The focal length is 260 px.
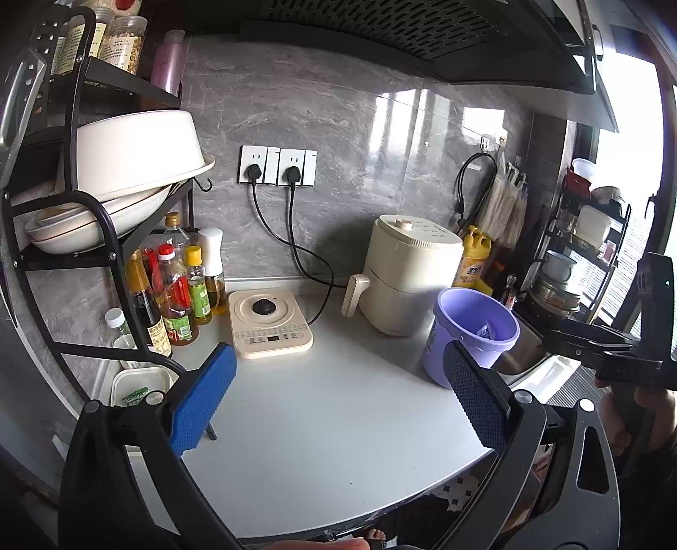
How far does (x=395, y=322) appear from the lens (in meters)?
0.586

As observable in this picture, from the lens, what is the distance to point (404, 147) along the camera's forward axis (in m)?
0.621

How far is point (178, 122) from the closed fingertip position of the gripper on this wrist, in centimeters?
25.4

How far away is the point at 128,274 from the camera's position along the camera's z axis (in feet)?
1.061

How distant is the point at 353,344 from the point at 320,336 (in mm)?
76

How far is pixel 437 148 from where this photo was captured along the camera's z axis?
0.651m

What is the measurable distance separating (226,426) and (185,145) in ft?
1.326

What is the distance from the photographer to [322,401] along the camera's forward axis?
42.5cm

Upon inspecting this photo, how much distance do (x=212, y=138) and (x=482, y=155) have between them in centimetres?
79.7

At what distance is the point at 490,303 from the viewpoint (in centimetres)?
51.9

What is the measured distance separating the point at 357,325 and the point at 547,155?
954 mm

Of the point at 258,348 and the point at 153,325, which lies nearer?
the point at 153,325

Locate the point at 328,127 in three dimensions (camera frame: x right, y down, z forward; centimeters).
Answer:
(-2.3, -33.3, 53.6)

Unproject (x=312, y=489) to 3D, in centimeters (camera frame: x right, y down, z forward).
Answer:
(-3.6, 31.2, 27.4)

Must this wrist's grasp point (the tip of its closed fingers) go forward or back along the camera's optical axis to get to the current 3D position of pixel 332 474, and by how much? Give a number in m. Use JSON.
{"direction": "forward", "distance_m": 0.171}

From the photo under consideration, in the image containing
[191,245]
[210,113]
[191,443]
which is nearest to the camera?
[191,443]

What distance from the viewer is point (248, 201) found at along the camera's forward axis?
0.561 metres

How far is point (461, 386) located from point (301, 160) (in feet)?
1.843

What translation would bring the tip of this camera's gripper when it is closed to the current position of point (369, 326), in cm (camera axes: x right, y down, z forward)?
(8.0, 10.3, 51.1)

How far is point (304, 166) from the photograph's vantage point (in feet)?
1.828

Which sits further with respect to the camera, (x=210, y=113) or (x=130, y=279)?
(x=210, y=113)

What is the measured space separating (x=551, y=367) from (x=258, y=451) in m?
0.796

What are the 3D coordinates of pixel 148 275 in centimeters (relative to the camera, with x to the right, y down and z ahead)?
(-38.1, 0.8, 42.4)

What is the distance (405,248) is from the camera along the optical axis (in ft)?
1.689

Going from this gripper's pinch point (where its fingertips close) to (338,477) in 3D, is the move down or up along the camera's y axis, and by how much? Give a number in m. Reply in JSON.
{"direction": "down", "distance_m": 0.272}

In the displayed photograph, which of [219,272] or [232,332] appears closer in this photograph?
[232,332]

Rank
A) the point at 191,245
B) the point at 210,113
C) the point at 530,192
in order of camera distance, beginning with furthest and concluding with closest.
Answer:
the point at 530,192 > the point at 191,245 > the point at 210,113
